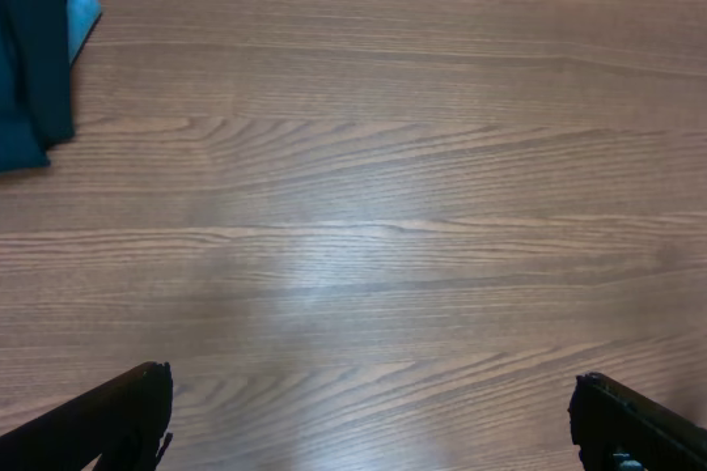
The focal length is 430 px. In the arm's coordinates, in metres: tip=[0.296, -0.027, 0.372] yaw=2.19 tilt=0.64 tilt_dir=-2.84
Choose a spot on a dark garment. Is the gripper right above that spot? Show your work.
Dark garment: pixel (7, 77)
Spot straight below the gripper: (294, 316)
Error right in the image: about -0.254 m
Error up in the image: about 0.205 m
Image right, in the arm's axes = (cos(yaw), sin(yaw)) = (cos(2.19), sin(2.19)) = (-0.580, 0.814)
Image up, in the arm's axes = (-sin(yaw), cos(yaw)) = (-0.814, -0.580)
Move = error right * image right + error up * image up = -0.254 * (-0.580, 0.814) + 0.205 * (-0.814, -0.580) = (-0.020, -0.326) m
Goal = tip + move = (0.296, -0.027) + (-0.020, -0.326) = (0.276, -0.353) m
Length of the move = sqrt((-0.020)^2 + (-0.326)^2) = 0.327 m
Lined up (within 0.02 m)? 0.327 >= 0.02, so no
